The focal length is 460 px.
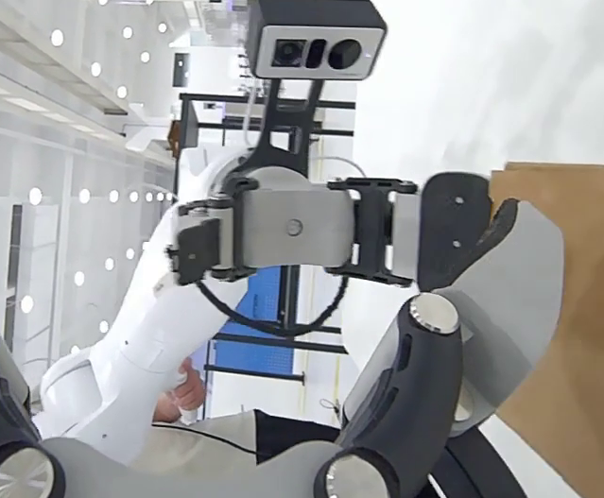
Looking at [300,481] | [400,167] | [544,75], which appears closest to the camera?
[300,481]

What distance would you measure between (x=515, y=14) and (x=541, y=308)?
0.29m

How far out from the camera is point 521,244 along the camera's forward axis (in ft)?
0.29

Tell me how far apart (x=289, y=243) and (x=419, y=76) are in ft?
1.10

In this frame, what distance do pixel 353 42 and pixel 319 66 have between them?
0.02 meters

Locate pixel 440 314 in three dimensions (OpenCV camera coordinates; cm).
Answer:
(2.2, 1.1, 8.2)

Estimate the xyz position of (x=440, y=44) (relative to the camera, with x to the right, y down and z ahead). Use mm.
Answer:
(130, -190, 425)

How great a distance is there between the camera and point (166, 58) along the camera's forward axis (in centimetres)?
518.5

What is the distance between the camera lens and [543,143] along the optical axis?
28.2 centimetres

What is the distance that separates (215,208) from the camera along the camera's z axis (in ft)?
0.63

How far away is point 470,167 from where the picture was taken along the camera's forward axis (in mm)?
379

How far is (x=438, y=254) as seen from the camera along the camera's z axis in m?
0.20

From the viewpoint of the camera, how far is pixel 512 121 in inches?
12.38

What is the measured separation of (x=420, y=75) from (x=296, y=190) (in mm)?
328

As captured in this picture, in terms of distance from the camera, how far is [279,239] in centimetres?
22.2

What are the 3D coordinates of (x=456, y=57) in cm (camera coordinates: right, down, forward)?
(13.3, -16.5, 39.7)

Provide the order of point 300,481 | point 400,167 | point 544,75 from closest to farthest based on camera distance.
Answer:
point 300,481, point 544,75, point 400,167

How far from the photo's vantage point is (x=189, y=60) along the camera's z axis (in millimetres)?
5067

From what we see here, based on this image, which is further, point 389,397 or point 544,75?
point 544,75

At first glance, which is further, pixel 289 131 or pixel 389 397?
pixel 289 131

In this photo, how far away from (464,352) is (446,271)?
11.9 centimetres

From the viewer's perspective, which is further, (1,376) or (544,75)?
(544,75)
